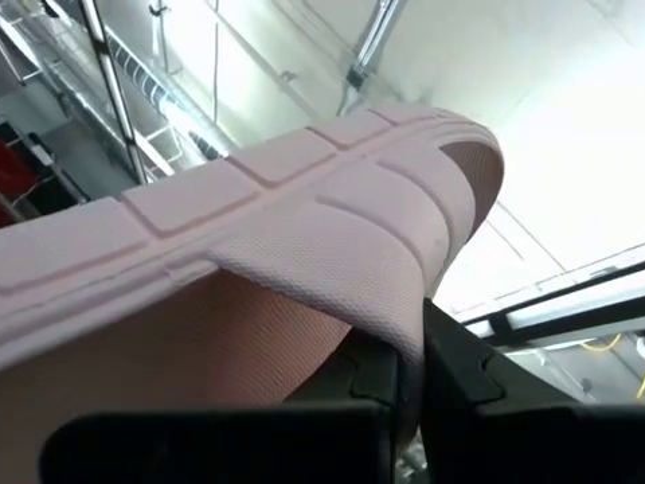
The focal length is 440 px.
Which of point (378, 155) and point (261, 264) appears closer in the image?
point (261, 264)

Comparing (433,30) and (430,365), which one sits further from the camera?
(433,30)

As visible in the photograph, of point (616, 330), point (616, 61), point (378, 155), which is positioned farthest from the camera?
point (616, 61)

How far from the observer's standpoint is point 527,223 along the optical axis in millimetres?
2334

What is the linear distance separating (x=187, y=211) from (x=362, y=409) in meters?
0.069

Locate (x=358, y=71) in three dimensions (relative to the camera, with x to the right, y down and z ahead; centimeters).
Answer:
(21.6, -101.8, 260.2)

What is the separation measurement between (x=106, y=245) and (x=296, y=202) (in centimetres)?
3.9

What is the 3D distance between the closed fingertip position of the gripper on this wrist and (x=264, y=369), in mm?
62

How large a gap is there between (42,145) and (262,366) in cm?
583.5

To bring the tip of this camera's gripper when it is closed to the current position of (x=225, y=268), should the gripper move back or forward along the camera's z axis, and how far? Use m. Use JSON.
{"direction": "back", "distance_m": 0.023}

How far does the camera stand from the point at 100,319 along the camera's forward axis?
0.080 m

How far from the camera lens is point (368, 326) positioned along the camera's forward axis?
0.261 feet

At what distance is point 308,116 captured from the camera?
10.549 feet

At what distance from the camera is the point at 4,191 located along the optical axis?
15.094ft

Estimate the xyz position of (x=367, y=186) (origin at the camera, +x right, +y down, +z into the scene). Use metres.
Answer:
(0.011, -0.013, 0.104)

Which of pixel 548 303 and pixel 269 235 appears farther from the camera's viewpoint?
pixel 548 303

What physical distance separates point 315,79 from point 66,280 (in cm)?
307.0

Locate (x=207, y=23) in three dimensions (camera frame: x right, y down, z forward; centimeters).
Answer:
(-86.4, -165.3, 337.8)

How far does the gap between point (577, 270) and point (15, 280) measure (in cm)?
261.1

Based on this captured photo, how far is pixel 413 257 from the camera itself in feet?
0.308

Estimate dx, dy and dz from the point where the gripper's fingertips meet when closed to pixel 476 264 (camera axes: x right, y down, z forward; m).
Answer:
(1.020, 0.130, 2.751)

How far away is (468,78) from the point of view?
2.091 meters

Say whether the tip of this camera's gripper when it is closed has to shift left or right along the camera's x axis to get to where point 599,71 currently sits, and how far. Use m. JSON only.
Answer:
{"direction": "right", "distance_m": 1.072}

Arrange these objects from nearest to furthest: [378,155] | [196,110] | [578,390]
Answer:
[378,155], [578,390], [196,110]

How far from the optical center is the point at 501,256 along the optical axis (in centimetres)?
263.9

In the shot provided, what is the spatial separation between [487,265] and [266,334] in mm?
2866

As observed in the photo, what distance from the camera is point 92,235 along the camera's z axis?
89mm
